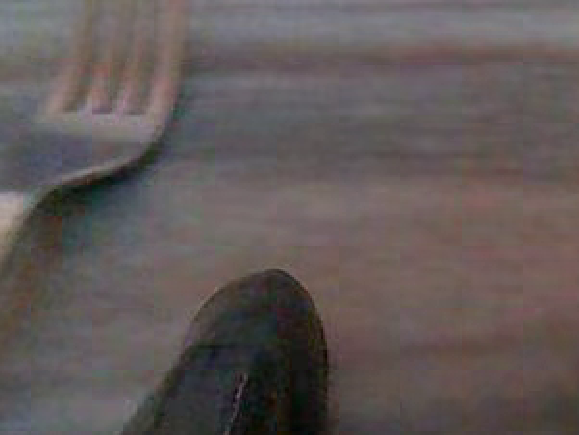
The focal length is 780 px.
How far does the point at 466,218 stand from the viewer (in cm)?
12.2

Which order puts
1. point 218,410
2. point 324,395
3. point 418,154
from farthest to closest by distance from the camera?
point 418,154 > point 324,395 > point 218,410

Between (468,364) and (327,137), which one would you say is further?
(327,137)

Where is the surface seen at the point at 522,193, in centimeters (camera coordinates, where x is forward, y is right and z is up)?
(12.5, 3.9, 0.4)

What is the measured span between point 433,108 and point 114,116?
0.189 ft

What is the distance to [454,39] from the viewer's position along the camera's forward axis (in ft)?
0.508

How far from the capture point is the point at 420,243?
12.0 cm

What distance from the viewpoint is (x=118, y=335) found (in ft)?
0.371

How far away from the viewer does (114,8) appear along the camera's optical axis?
16.9 centimetres

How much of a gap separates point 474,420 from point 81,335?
0.056 metres

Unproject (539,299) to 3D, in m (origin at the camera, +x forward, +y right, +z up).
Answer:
(0.109, 0.037, -0.012)

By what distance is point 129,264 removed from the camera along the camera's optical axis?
0.122 meters

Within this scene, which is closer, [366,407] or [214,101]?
[366,407]

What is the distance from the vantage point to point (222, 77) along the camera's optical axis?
0.499ft

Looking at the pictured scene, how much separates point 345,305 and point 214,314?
0.104ft

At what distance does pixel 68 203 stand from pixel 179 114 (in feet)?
0.087

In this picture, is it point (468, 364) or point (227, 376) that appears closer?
point (227, 376)

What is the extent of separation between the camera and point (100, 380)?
0.108 m

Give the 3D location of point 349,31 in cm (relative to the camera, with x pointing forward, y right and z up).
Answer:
(15.9, 1.2, 3.7)

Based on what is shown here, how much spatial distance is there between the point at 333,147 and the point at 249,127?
1.6 cm

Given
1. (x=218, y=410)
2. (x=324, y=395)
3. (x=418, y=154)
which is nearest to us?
(x=218, y=410)

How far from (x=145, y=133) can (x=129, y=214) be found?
0.060 feet

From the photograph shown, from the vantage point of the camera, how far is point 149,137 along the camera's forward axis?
5.54 inches
